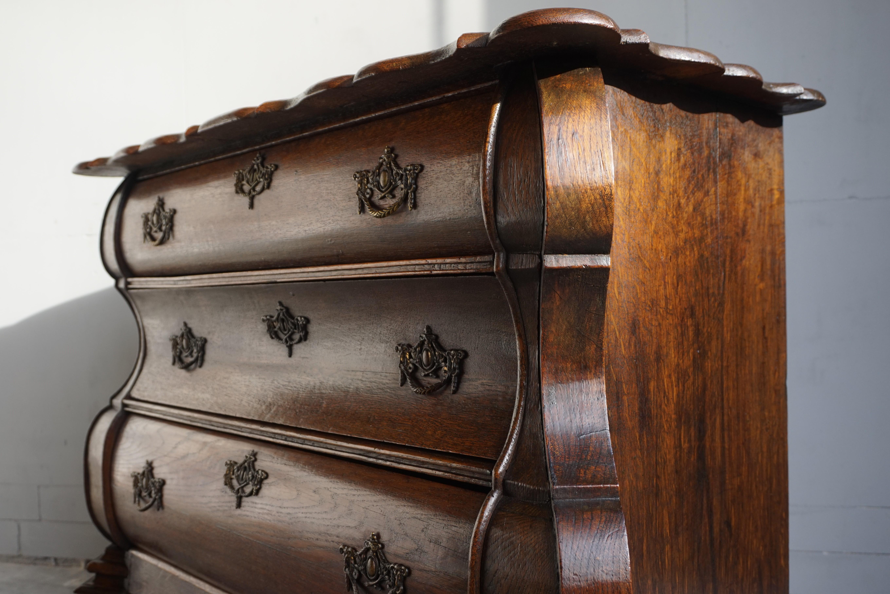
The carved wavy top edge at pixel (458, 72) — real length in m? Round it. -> 1.0 meters
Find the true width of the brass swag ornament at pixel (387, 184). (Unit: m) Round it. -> 0.1 meters
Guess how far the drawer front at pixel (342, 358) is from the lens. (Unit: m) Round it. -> 1.6 meters
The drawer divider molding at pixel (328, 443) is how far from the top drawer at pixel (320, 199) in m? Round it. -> 0.4 meters
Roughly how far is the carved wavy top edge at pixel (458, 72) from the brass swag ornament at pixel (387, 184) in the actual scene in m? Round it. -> 0.2 meters
